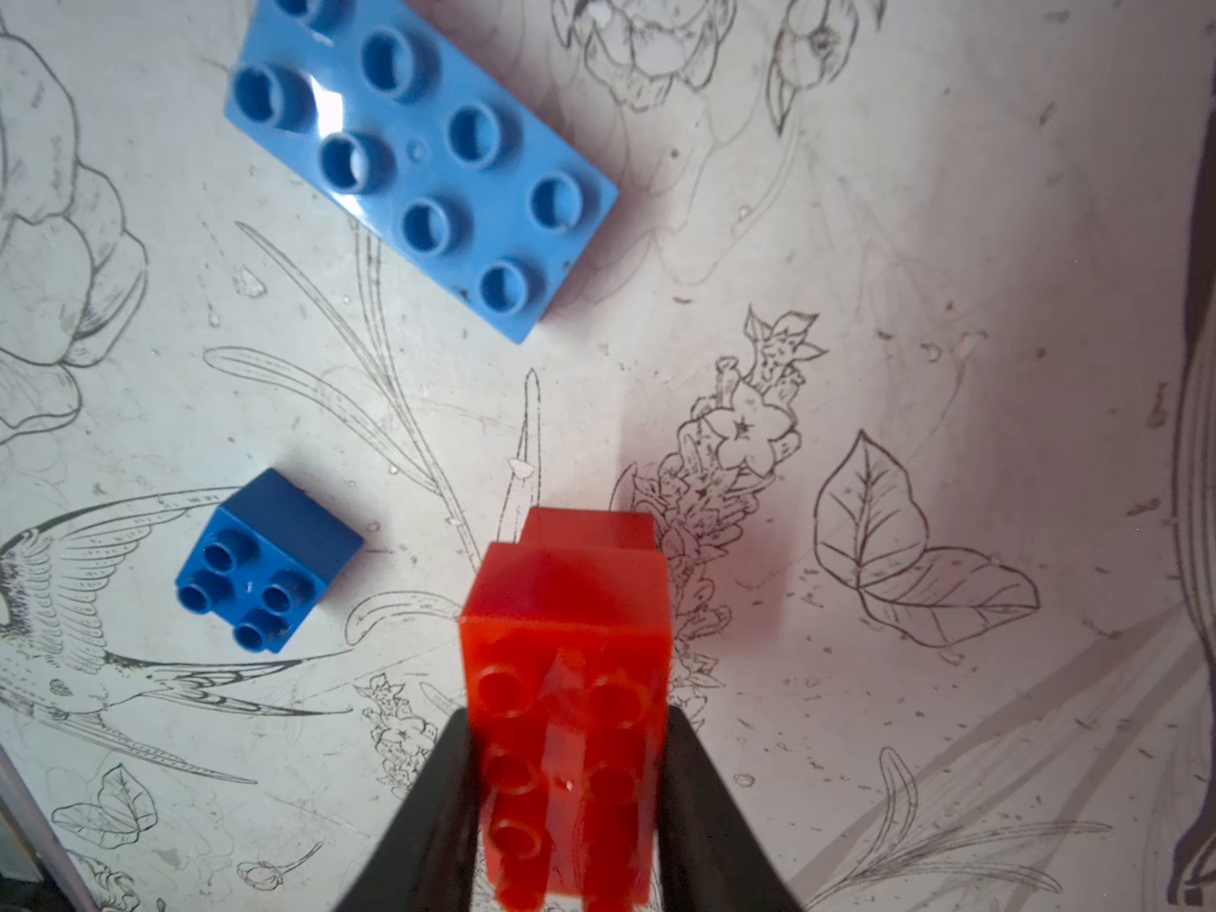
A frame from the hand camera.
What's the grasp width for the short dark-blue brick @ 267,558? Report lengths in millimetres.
32
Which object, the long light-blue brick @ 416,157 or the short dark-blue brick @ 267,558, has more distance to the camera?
short dark-blue brick
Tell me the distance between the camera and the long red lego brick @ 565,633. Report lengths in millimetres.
75
